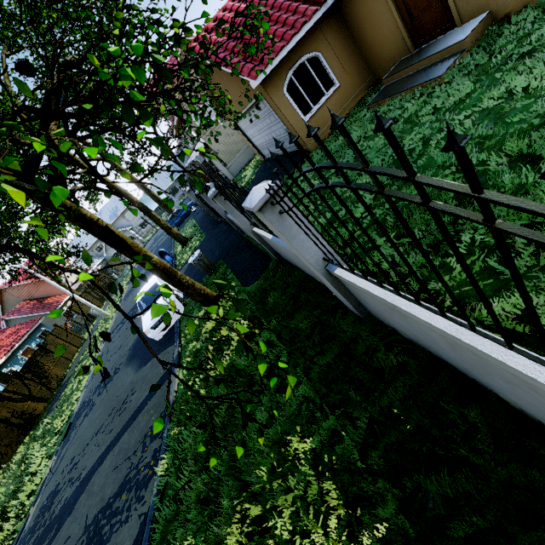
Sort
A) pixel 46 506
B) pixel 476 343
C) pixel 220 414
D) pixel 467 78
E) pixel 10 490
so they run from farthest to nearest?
pixel 10 490 > pixel 46 506 > pixel 467 78 > pixel 220 414 > pixel 476 343

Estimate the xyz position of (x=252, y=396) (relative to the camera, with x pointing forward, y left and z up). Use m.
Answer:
(5.07, 0.37, -2.30)

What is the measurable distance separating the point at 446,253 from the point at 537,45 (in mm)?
4992

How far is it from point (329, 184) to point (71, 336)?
94.7 ft

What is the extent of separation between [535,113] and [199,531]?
7.79 meters

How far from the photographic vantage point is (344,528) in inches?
108

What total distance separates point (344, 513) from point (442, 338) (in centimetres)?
210

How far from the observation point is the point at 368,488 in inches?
111

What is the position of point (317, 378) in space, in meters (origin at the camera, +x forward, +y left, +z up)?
(4.16, -0.68, -1.62)

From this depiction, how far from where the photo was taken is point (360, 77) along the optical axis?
1075 centimetres

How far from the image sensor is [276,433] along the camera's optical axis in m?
3.95

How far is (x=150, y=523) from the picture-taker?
15.5 feet

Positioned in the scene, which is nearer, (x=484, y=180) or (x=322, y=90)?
(x=484, y=180)

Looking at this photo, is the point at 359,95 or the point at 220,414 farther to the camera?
the point at 359,95

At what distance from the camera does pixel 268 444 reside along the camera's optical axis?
393cm

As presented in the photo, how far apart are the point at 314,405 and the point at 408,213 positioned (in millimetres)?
3526

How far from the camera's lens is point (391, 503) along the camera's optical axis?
256 centimetres

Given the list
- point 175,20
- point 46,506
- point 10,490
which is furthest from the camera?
point 10,490

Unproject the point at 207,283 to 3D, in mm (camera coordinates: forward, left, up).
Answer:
(10398, 2486, -406)

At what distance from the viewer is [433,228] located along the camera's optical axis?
3914mm

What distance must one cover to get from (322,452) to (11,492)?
1383 cm

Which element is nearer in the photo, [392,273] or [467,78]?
[392,273]

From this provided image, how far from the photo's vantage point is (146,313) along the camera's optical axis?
10562mm
